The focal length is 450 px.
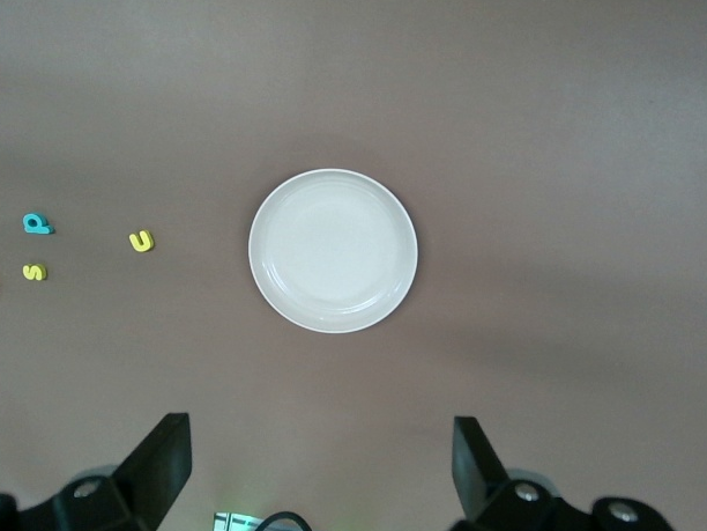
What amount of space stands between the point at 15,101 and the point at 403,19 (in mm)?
460

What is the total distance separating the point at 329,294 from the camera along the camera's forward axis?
0.563 m

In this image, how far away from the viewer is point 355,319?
561 millimetres

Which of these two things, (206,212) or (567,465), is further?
(567,465)

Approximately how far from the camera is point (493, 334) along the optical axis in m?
0.568

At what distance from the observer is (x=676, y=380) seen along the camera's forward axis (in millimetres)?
570

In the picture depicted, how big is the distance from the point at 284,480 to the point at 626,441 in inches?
18.90

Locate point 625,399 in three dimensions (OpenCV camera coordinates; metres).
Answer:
(0.358, 0.177, 0.582)

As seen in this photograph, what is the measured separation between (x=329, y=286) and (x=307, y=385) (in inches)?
5.83

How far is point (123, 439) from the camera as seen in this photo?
65.1 cm

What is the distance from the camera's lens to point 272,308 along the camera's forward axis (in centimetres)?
57.7

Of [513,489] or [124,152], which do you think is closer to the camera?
[513,489]

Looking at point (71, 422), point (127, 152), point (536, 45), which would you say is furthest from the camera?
point (71, 422)

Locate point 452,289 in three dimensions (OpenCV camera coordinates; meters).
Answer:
(0.123, 0.030, 0.555)

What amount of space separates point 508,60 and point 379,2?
5.98 inches

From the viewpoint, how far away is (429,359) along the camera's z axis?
583mm

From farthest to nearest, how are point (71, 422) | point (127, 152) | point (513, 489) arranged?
point (71, 422)
point (127, 152)
point (513, 489)

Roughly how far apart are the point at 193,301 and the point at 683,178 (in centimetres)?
60.6

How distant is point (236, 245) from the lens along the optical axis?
55.6 cm

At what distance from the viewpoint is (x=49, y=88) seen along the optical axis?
1.692 ft

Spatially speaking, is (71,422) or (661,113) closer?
(661,113)

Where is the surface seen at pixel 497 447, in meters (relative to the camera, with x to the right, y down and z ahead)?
(0.198, 0.250, 0.613)

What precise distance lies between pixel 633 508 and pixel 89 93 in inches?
24.07
